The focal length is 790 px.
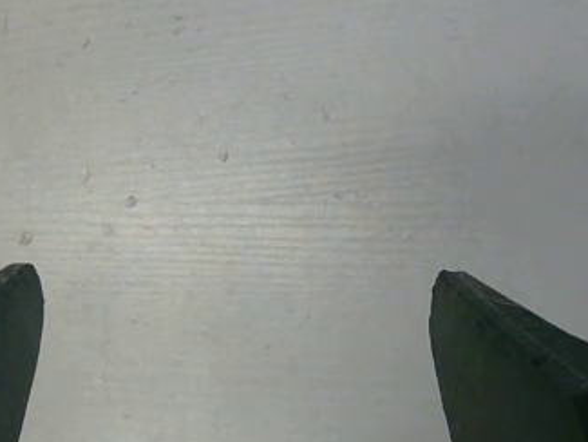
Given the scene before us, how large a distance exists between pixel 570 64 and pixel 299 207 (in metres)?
0.104

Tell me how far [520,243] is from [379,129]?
2.39 inches

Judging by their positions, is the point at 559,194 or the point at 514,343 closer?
the point at 514,343

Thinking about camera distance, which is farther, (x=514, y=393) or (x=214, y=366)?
(x=214, y=366)

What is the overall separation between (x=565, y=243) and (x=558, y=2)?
0.271 ft

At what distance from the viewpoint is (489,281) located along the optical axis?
26.4cm

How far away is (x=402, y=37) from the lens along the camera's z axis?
0.910ft

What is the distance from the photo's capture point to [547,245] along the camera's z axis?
0.263 meters

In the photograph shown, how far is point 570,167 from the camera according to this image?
0.868 feet

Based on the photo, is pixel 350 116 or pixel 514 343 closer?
pixel 514 343

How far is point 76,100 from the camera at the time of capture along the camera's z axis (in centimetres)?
29.2

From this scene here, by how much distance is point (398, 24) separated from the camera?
0.912ft

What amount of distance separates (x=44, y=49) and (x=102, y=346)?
0.116 metres

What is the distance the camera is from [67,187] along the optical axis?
0.947ft

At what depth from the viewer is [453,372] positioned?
5.40 inches

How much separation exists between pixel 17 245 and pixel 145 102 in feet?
0.236

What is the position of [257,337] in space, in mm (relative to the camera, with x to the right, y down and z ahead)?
(-13, 40, 273)

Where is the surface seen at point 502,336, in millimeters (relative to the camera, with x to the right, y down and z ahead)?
(29, 16, 112)

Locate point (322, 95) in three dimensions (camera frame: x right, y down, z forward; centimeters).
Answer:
(1.0, -4.5, 27.9)

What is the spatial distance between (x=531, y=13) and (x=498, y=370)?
0.626ft

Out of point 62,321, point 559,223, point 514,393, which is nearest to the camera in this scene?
point 514,393

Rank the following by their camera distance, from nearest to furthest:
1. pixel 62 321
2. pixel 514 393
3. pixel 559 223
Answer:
pixel 514 393 < pixel 559 223 < pixel 62 321

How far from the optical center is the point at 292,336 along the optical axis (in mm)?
271
